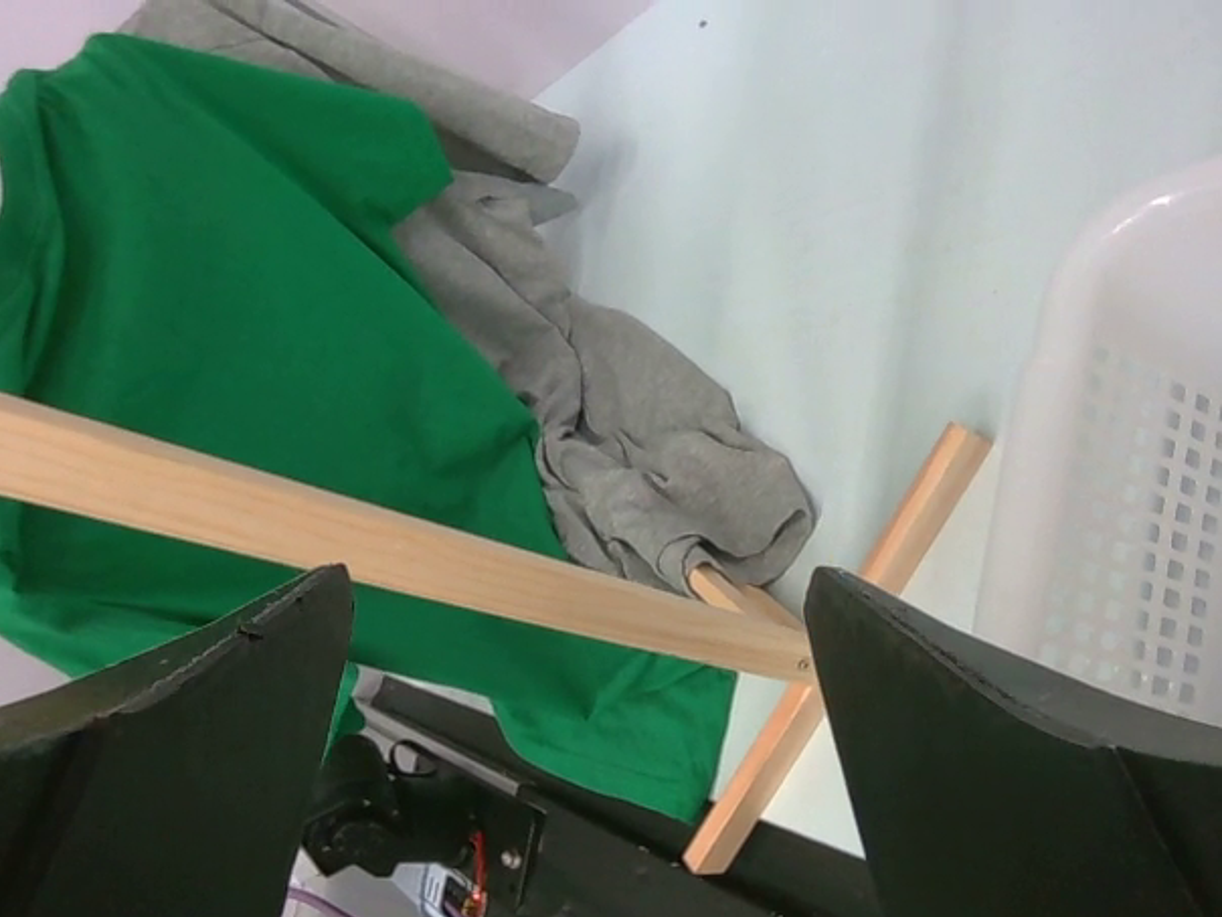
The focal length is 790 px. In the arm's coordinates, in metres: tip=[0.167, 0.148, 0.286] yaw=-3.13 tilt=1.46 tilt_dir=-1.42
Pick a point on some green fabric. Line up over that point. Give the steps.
Green fabric: pixel (191, 278)
Where the gripper would land: (1156, 745)
Offset right in the picture ≈ -0.305 m
Offset up in the picture ≈ 0.280 m
Picture right, in the arm's axes = (cos(yaw), sin(yaw)) = (cos(-3.13), sin(-3.13)) = (-1.000, -0.012)
Picture up, in the arm's axes = (-sin(yaw), cos(yaw)) = (0.012, -1.000)
Move = offset right × picture right + offset up × picture up = -0.305 × (-1.000, -0.012) + 0.280 × (0.012, -1.000) = (0.308, -0.276) m
Goal = tip + move = (0.167, 0.148) + (0.308, -0.276) = (0.475, -0.128) m
Length of the move = √(0.308² + (-0.276)²) = 0.414 m
Lined up before moving (within 0.02 m)? 0.414 ≥ 0.02, so no
